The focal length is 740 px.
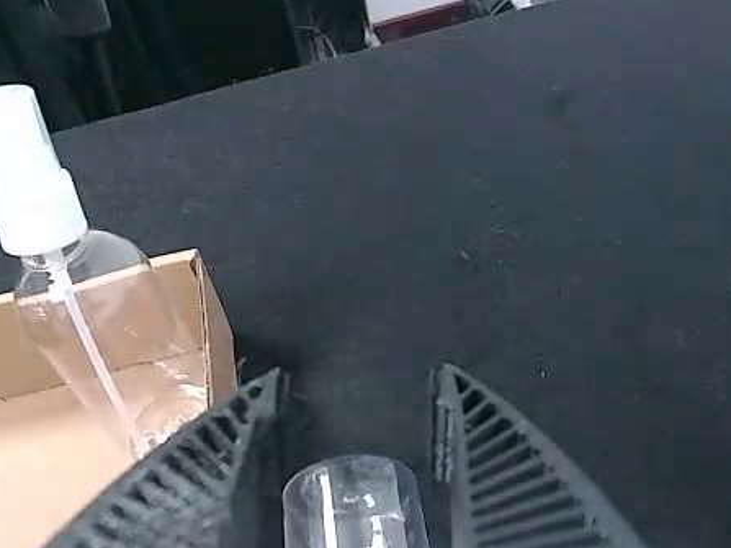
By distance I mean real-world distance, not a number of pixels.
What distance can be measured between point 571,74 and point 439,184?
94mm

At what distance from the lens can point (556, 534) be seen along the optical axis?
9.2cm

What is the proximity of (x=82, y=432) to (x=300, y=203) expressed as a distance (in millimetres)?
133

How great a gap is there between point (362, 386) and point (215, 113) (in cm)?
19.9

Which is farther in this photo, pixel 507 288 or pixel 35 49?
pixel 35 49

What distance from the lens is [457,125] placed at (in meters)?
0.352

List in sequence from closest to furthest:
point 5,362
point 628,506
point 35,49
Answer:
1. point 628,506
2. point 5,362
3. point 35,49

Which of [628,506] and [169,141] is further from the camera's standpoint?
[169,141]

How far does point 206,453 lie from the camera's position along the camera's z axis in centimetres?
10.7

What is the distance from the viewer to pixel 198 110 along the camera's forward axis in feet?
1.326

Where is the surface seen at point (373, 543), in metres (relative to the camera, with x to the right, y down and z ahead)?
(0.002, 0.073, 0.203)

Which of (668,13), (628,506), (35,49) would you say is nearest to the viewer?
(628,506)

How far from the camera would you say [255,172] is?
35.9cm

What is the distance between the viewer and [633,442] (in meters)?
0.236

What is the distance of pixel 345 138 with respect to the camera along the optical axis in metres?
0.362

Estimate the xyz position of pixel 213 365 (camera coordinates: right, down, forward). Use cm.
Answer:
(-5.0, 3.0, 24.5)

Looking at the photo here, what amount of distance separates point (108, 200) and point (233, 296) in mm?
106

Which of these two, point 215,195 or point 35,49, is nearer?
point 215,195

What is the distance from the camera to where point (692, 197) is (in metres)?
0.299

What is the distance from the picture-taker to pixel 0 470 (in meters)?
0.278

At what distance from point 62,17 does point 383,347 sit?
629 millimetres

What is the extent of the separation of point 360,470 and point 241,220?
157mm

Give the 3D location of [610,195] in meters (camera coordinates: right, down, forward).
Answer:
(0.101, -0.032, 0.307)
